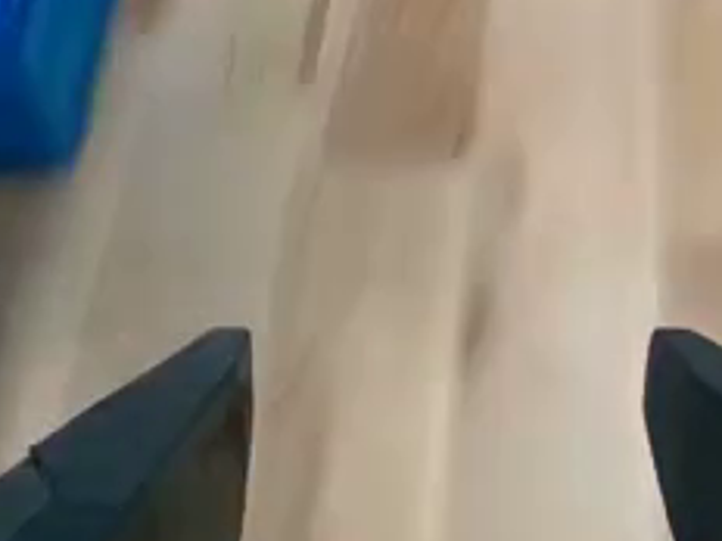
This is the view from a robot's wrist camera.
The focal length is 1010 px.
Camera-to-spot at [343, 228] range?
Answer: 9.8 in, roughly.
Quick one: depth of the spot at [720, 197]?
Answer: That's 9.2 in.
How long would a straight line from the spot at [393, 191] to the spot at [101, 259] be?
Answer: It's about 3.0 in.
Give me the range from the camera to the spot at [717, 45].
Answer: I'd say 9.9 in.
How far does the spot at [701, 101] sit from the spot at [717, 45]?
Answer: My estimate is 0.7 in.
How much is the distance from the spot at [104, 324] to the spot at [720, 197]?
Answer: 6.0 in or so.
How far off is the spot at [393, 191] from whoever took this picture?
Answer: It's roughly 9.9 in from the lens.
